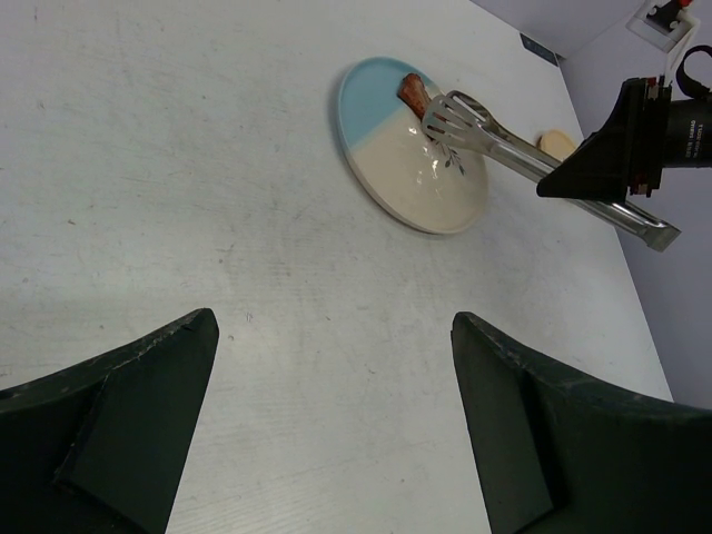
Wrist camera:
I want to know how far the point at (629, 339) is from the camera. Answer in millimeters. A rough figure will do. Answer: 622
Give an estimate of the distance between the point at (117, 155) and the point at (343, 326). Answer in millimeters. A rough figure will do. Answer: 206
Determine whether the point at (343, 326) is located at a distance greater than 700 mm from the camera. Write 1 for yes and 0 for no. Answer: 0
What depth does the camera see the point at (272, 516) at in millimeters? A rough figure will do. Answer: 280
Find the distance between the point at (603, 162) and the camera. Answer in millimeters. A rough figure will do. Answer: 385
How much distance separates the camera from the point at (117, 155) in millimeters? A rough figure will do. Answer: 295
